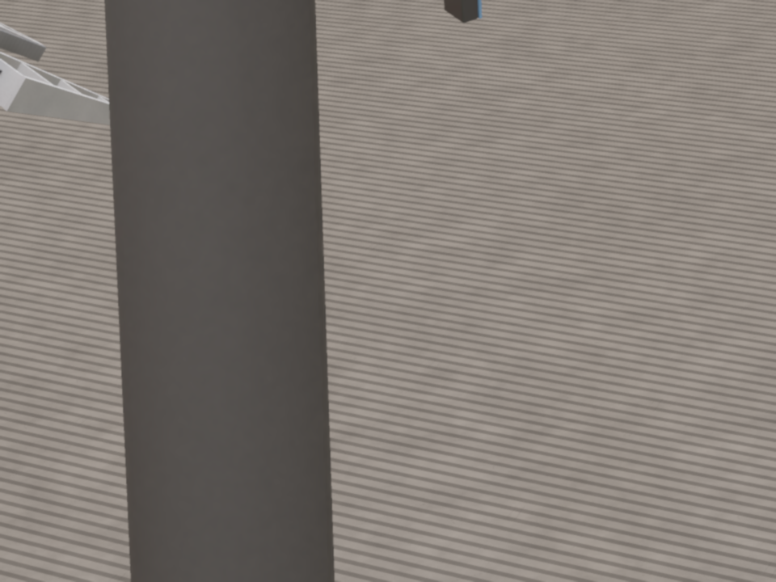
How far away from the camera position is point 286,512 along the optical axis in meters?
0.760

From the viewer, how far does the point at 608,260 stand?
376.5 centimetres

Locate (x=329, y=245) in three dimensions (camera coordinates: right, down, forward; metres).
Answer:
(-0.084, -0.066, 3.921)

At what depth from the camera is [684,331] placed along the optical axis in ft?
11.504

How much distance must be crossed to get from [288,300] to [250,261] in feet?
0.055

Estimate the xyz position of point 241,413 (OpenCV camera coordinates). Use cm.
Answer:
(-4.0, 3.4, 75.0)

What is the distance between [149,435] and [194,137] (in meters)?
0.086

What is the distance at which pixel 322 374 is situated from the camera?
2.530ft

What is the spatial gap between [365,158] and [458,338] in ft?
2.551

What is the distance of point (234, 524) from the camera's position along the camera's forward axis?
75.5 centimetres

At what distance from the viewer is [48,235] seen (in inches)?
160.15

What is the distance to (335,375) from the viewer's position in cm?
347.6

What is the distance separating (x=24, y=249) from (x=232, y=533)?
130.15 inches

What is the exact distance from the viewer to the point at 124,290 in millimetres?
762

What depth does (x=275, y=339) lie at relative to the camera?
2.465 feet

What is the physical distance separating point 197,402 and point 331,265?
3.096m

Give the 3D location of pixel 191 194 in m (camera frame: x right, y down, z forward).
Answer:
(-0.053, -0.026, 0.740)

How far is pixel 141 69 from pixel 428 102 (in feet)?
12.405
